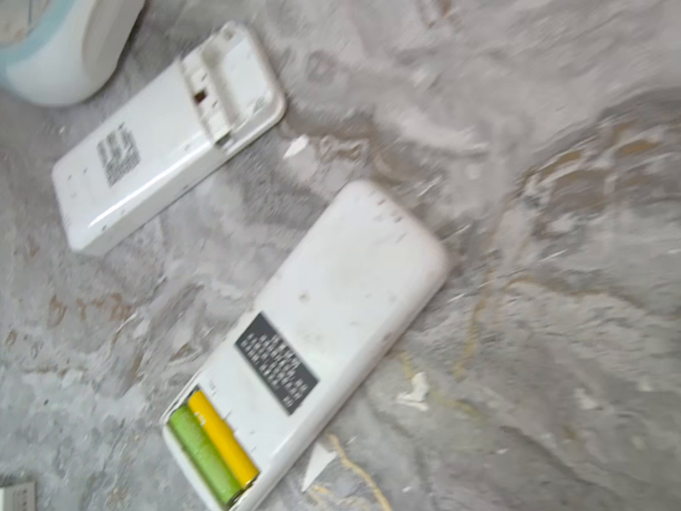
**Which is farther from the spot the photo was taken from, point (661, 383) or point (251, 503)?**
Point (251, 503).

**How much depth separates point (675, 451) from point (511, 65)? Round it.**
5 centimeters.

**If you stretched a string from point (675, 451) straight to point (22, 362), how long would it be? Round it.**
30 centimeters.

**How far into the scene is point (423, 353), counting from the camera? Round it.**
16 centimeters.

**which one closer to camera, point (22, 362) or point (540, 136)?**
Point (540, 136).

